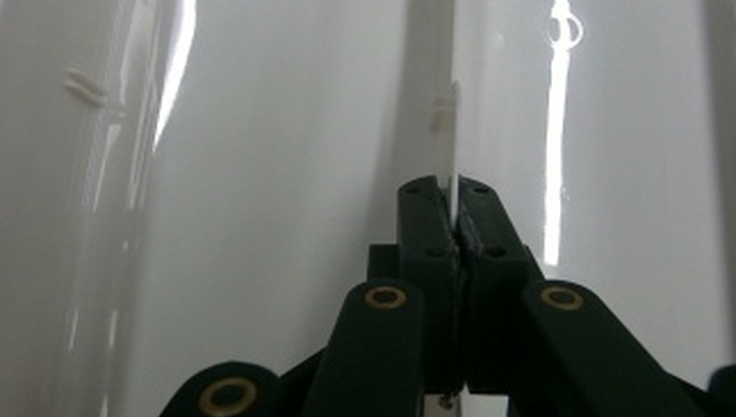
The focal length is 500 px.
- the spot at (616, 235) z distance from camera: 19.0 cm
- the spot at (162, 42) z distance from camera: 18.9 cm
- d(the spot at (313, 10), the spot at (548, 124)): 10.4 cm
